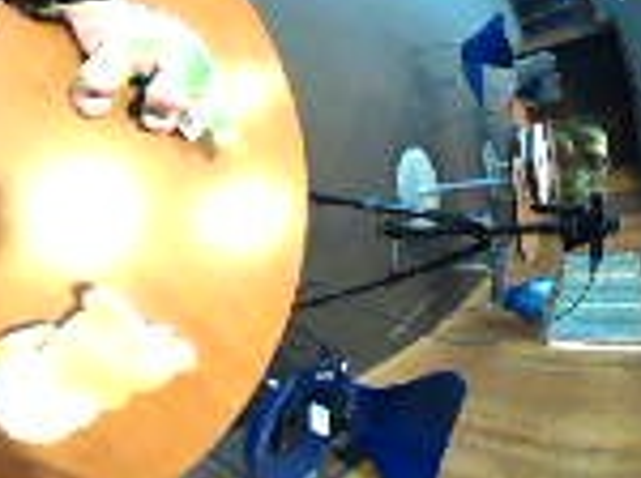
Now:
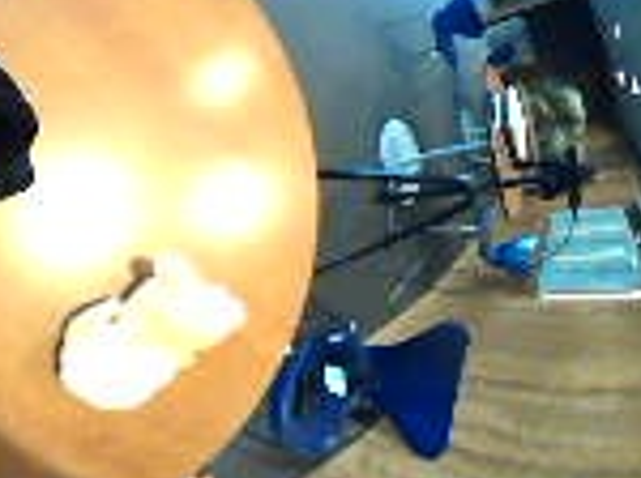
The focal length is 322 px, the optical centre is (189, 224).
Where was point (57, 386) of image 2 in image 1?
out of view
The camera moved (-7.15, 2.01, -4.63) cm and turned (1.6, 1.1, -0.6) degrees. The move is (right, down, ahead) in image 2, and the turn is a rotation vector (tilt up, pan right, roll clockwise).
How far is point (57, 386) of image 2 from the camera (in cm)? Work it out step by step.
Match in image 1: out of view, so can't triangulate
Depth by eye ≈ 28.5 cm
